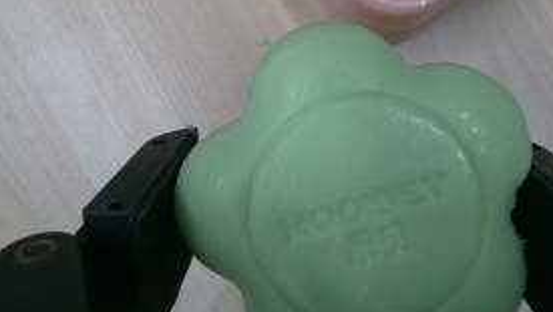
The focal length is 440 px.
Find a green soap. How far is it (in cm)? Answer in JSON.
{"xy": [346, 190], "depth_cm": 6.6}
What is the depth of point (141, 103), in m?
0.16
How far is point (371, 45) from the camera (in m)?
0.07
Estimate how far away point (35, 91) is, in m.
0.16
